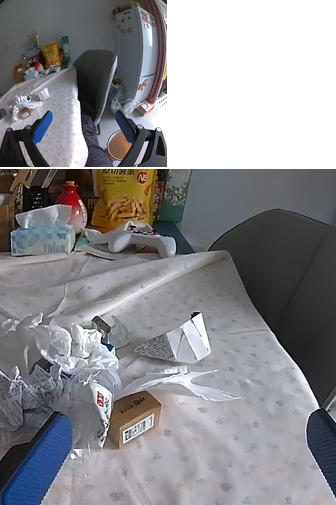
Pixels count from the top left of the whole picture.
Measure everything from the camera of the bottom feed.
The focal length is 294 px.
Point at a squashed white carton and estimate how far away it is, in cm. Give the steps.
Pixel: (184, 343)
Opposite edges: (168, 331), (185, 363)
Apparent size = √((185 − 168)² + (363 − 331)²) = 36 px
Physical size ≈ 4.1 cm
Distance from the camera = focal length × physical size ÷ apparent size = 294 × 4.1 ÷ 36 = 33.5 cm
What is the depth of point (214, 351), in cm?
37.4
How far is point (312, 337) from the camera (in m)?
0.572
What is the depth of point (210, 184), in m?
1.023
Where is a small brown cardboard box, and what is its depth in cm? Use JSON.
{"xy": [137, 418], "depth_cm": 22.9}
